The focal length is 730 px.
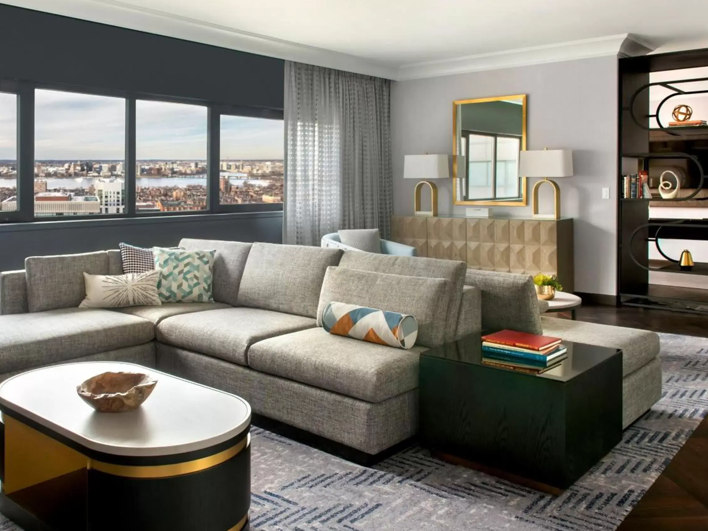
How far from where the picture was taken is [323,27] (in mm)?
6209

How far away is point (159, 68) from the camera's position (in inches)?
244

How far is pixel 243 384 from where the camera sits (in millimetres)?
3465

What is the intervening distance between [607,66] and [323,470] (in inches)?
210

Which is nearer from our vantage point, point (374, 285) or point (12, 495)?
point (12, 495)

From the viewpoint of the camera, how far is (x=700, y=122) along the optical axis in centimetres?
659

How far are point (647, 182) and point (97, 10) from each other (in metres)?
5.00

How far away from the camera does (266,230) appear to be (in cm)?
738

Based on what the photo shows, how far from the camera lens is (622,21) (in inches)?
239

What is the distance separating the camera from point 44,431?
7.64ft

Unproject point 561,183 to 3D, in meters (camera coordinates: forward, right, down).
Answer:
(7.23, 2.04, -0.81)

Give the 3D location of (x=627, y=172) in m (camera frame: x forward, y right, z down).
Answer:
(7.02, 2.60, -0.88)

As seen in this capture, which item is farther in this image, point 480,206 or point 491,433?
point 480,206

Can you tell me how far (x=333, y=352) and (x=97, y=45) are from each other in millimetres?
3850

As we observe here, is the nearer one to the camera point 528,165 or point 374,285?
point 374,285

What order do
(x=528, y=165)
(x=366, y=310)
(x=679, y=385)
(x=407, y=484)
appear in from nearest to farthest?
(x=407, y=484), (x=366, y=310), (x=679, y=385), (x=528, y=165)

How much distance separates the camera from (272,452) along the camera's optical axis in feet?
10.2

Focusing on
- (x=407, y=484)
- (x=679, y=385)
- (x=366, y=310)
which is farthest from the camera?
(x=679, y=385)

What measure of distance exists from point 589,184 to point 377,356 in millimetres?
4663

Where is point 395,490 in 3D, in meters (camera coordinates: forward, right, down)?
(2.75, 0.16, 0.85)

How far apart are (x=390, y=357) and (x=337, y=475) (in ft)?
1.74

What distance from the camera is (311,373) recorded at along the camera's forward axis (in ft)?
10.2

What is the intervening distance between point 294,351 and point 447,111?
5.31 metres
